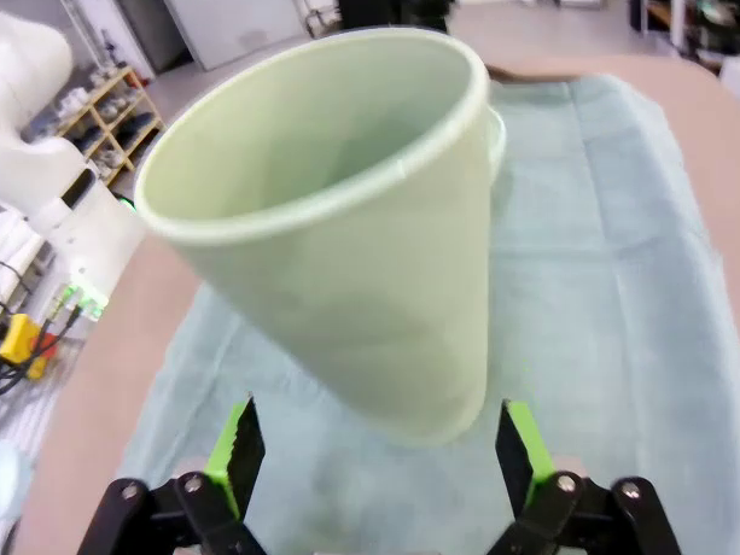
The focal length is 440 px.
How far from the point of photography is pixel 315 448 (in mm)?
206

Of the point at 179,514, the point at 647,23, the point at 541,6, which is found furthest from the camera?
the point at 541,6

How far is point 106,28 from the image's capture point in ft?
11.14

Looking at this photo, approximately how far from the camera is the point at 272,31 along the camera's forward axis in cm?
335.1

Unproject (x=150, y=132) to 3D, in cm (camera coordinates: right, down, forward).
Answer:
(-167.5, -111.4, 293.0)

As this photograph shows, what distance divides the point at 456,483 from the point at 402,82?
159 mm

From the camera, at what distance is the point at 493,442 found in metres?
0.18

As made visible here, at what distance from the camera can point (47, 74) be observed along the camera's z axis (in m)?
0.39

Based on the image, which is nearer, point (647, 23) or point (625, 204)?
point (625, 204)

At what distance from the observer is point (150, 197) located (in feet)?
0.31

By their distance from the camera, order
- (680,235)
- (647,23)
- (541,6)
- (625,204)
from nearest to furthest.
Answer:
(680,235)
(625,204)
(647,23)
(541,6)

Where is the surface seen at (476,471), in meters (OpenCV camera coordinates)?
(0.046, 0.084, 0.173)

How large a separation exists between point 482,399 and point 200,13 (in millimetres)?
4136

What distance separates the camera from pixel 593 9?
2.60m

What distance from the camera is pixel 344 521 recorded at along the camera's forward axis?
7.10 inches

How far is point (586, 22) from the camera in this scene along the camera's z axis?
8.030ft

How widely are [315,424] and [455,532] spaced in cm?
8.9

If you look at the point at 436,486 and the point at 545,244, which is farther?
the point at 545,244

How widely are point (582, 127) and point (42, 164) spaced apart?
1.842 ft

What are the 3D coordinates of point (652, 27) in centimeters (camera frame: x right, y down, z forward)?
(187.7, -168.5, 214.3)

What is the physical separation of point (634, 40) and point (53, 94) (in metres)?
3.02

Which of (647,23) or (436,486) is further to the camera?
(647,23)

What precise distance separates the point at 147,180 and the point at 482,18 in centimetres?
344.1
